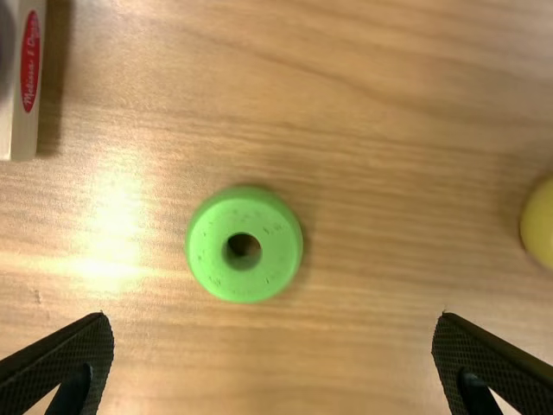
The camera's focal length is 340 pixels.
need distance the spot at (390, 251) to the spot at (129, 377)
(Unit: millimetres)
approximately 153 mm
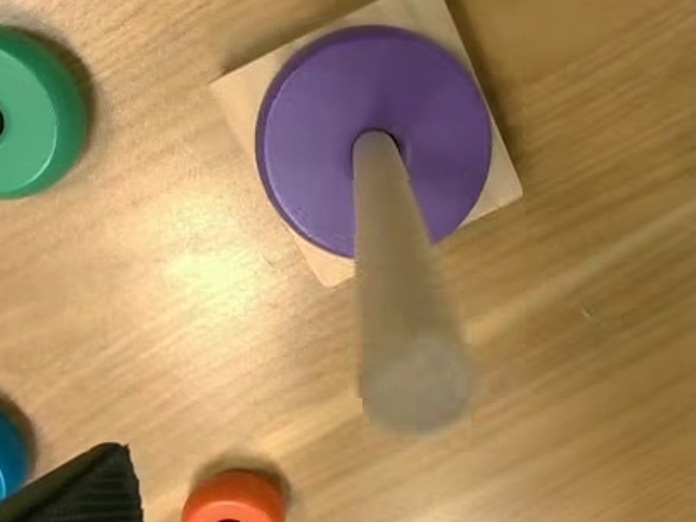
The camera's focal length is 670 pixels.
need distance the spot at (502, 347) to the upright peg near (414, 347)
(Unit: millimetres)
approximately 220 mm
